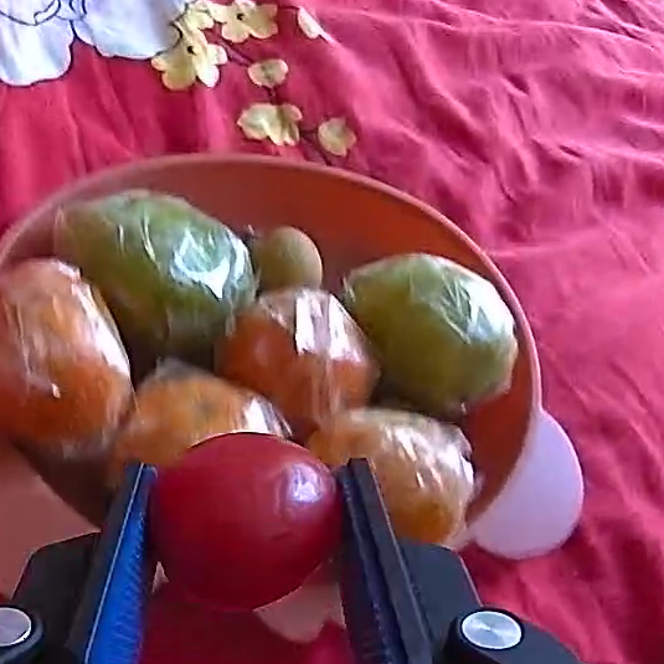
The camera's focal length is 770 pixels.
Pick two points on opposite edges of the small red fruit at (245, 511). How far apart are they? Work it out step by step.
True size ≈ 2.8 cm
Endpoints: (245, 433), (245, 611)
Apparent size = 611 − 433 = 178 px
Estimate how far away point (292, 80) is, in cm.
28.1
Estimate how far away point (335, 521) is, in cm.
11.3
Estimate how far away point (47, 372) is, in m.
0.153
